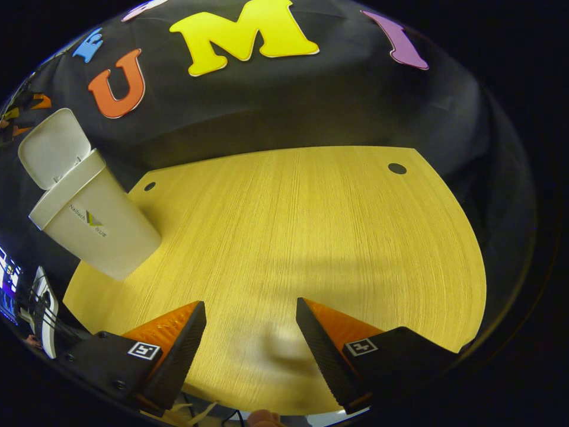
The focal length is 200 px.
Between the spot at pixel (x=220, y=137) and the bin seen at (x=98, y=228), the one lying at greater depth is the spot at pixel (x=220, y=137).
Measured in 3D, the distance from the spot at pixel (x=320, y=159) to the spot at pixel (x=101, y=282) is seven hundred forty millimetres.
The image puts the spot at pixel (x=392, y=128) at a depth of four hundred sixty-two millimetres.
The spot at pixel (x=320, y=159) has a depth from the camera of five hundred twenty-seven millimetres.
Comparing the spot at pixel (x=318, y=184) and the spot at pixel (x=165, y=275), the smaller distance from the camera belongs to the spot at pixel (x=165, y=275).
